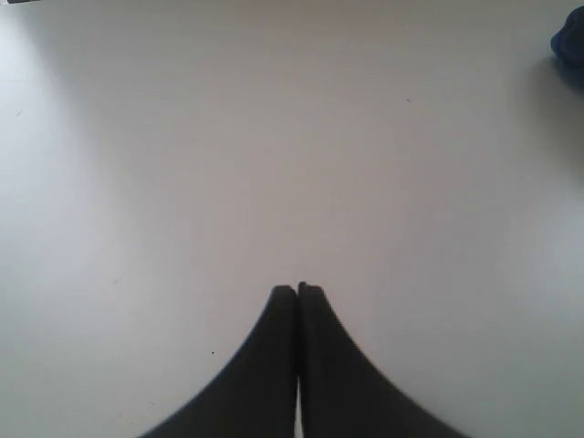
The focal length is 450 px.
**checking depth order, the spot at pixel (x=459, y=147) or the spot at pixel (x=179, y=268) nearer the camera?**
spot at pixel (x=179, y=268)

**Estimate, in the real 3D scene, the distance from the spot at pixel (x=459, y=147) to the spot at pixel (x=293, y=169). Report lengths in centimetres. No need to be exact. Digits only.**
13

**closest to cam between the spot at pixel (x=89, y=145) and the spot at pixel (x=95, y=212)?**
spot at pixel (x=95, y=212)

